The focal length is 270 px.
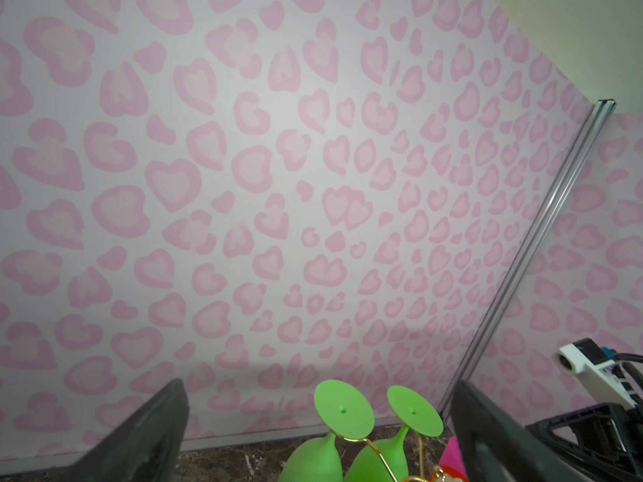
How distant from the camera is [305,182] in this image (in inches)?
19.07

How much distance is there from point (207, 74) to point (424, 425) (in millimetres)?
528

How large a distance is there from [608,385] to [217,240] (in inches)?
22.36

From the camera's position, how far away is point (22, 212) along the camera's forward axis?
1.093 feet

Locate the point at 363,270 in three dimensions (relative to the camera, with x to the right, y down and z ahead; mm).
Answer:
(92, 62, 601)

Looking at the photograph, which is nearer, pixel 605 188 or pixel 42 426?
pixel 42 426

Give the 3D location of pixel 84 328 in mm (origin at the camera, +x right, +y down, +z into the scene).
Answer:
(-362, 124, 403)

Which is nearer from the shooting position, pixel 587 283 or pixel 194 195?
pixel 194 195

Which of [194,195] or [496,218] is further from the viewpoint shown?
[496,218]

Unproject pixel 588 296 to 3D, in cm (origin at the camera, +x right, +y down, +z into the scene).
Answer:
(66.3, 12.9, 68.3)

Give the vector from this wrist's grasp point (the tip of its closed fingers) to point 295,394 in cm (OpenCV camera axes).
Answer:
(-5.8, 28.2, 53.3)

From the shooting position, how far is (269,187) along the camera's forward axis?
460 mm

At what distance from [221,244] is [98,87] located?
24.8 centimetres

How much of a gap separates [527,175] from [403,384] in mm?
631

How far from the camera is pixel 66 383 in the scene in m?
0.416

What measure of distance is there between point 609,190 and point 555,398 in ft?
1.663

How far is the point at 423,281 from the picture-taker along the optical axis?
2.264ft

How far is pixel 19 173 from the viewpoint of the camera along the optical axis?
0.321 m

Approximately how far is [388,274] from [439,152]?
0.906 ft

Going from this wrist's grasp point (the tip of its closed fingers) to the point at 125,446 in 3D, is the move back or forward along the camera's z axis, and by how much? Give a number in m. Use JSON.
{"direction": "back", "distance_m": 0.029}

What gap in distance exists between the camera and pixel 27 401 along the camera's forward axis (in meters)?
0.401

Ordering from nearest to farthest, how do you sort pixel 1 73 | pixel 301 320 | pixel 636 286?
pixel 1 73 < pixel 301 320 < pixel 636 286

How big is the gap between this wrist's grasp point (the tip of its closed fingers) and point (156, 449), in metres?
0.049

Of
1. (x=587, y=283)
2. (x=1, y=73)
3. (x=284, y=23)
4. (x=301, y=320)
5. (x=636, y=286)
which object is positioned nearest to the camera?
(x=1, y=73)

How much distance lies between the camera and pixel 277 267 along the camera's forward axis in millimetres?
511

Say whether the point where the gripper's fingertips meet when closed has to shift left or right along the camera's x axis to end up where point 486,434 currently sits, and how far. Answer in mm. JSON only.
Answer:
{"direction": "right", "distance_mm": 49}

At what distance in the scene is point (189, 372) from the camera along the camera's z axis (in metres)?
0.500
